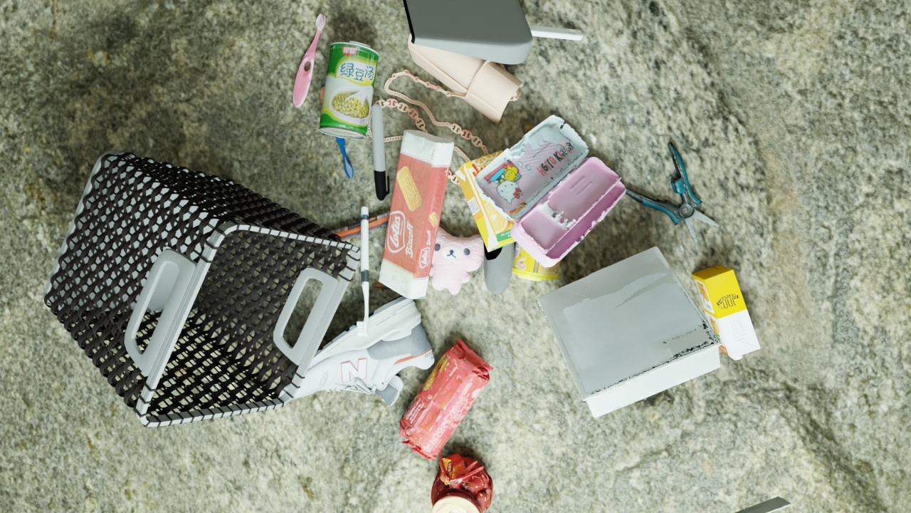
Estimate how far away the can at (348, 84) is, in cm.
89.7
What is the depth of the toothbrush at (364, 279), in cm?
91.4
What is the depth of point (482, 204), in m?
0.84
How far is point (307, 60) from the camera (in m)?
0.92
